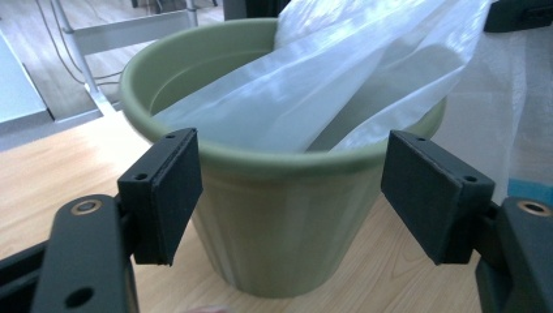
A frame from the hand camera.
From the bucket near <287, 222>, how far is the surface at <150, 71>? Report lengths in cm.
15.2 centimeters

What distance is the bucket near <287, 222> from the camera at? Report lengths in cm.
17.0 centimeters

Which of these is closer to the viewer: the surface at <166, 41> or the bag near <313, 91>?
The bag near <313, 91>

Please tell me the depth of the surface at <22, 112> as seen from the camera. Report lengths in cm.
141.6 centimeters

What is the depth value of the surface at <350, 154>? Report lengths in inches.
5.2 inches

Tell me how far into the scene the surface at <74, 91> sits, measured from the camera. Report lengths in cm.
174.1 centimeters

